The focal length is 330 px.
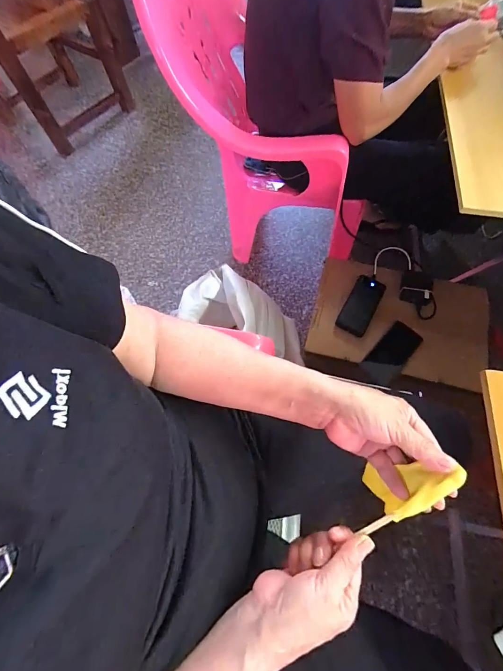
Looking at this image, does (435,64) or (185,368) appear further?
(435,64)

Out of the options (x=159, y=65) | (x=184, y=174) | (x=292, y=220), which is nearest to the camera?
(x=159, y=65)

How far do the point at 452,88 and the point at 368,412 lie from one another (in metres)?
0.747

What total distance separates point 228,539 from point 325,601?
11.2 cm

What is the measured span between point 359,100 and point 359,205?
0.280m

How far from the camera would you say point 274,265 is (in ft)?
3.501

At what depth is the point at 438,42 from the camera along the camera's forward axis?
0.535 meters

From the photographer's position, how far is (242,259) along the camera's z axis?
1084 millimetres

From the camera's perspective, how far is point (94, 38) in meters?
1.437

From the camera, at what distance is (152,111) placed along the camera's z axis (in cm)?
148.0

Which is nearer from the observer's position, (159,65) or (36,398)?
(36,398)

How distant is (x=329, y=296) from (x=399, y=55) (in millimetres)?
585

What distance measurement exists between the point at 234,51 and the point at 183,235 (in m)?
0.577

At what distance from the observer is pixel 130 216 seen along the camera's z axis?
1217 mm

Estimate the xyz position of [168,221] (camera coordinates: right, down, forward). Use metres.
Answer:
(-0.303, -0.433, 1.193)

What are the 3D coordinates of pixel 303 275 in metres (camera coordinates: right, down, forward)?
(0.173, -0.203, 1.044)

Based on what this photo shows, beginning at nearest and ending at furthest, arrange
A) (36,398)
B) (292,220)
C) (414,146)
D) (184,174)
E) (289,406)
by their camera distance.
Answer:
(36,398) < (289,406) < (414,146) < (292,220) < (184,174)

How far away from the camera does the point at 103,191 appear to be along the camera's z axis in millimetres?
1301

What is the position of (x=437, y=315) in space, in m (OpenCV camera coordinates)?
(0.448, -0.052, 0.746)

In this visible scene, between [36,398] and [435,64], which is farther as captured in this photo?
[435,64]

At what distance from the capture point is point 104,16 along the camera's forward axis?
1.381 meters

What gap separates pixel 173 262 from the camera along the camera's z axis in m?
1.107

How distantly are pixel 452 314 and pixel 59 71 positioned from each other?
2.225 meters
